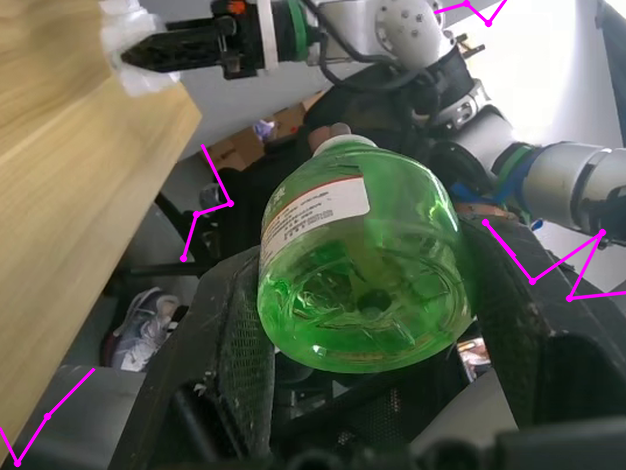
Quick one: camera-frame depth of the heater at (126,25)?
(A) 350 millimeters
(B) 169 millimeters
(A) 350 millimeters
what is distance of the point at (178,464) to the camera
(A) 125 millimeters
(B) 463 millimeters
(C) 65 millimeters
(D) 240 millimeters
(C) 65 millimeters
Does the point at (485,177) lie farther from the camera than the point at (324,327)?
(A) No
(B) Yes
(B) Yes
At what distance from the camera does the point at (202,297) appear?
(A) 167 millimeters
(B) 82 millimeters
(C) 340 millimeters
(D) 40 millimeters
(B) 82 millimeters
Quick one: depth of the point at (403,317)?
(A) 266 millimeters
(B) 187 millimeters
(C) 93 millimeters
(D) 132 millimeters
(C) 93 millimeters
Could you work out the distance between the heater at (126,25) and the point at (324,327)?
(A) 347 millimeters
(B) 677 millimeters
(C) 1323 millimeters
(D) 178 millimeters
(A) 347 millimeters
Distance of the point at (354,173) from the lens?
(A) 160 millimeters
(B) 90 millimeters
(B) 90 millimeters
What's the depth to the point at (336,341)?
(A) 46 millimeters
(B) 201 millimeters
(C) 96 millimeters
(C) 96 millimeters
